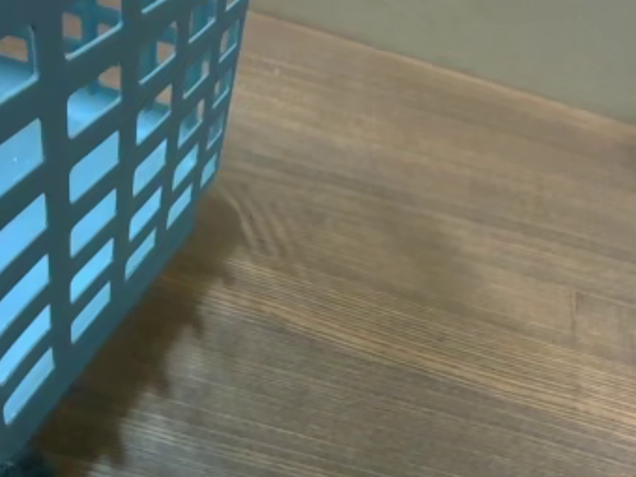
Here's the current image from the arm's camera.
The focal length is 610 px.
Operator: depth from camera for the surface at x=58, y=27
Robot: 14.9 centimetres
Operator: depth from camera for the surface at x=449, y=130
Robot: 49.4 centimetres
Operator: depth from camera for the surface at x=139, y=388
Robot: 26.8 centimetres
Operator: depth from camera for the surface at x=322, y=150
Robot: 43.8 centimetres
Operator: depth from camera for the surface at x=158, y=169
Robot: 24.7 centimetres
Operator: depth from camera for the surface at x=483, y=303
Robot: 34.0 centimetres
